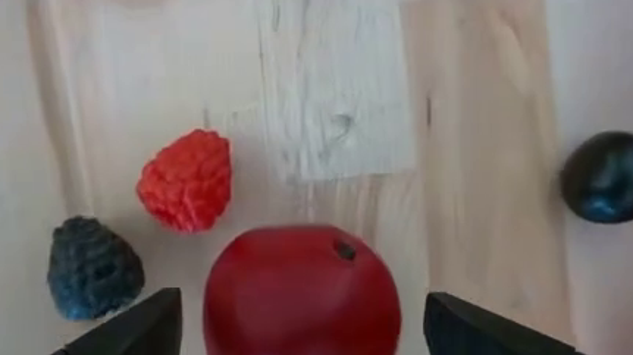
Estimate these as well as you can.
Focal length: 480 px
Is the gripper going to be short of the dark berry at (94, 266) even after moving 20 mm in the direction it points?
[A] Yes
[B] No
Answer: B
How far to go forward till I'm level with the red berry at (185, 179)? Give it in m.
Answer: 0.016 m
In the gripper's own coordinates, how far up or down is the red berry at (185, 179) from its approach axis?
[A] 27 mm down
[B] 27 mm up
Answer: B
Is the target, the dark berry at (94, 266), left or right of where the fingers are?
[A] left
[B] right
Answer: A
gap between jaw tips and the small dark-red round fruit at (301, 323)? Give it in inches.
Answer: 0.6 in
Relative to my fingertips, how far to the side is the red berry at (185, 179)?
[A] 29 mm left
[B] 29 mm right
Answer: A
